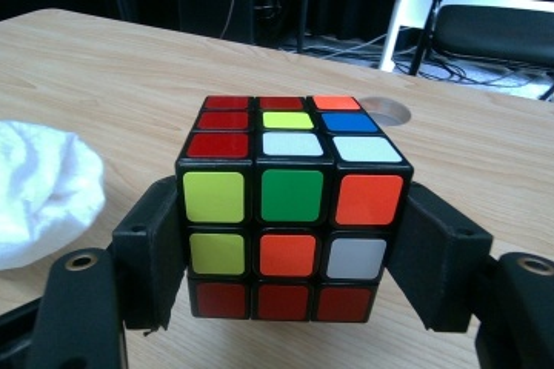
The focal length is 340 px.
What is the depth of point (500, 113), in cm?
29.0
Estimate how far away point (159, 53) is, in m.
0.397
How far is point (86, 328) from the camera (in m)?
0.049
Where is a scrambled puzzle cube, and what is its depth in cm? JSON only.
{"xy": [291, 208], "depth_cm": 8.1}
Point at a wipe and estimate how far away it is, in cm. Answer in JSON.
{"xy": [3, 191], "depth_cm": 12.6}
